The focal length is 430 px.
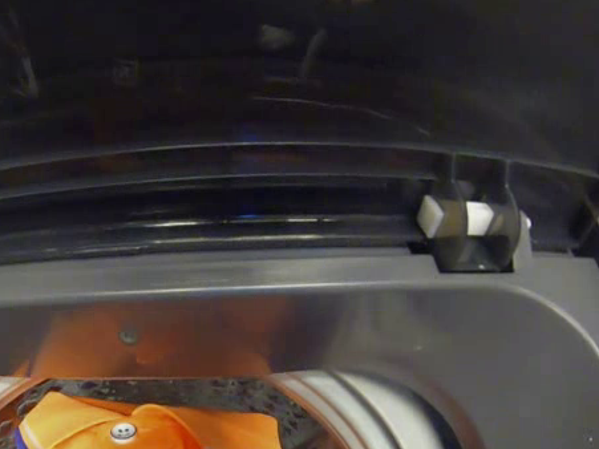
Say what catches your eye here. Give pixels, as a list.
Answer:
- washing machine lid [116,48]

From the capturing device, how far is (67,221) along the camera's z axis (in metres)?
0.073

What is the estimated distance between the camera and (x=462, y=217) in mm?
76

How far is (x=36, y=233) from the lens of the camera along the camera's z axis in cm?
7.1

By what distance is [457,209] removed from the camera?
76 millimetres

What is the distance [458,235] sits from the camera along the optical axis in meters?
0.077

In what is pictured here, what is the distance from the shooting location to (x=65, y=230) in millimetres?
73
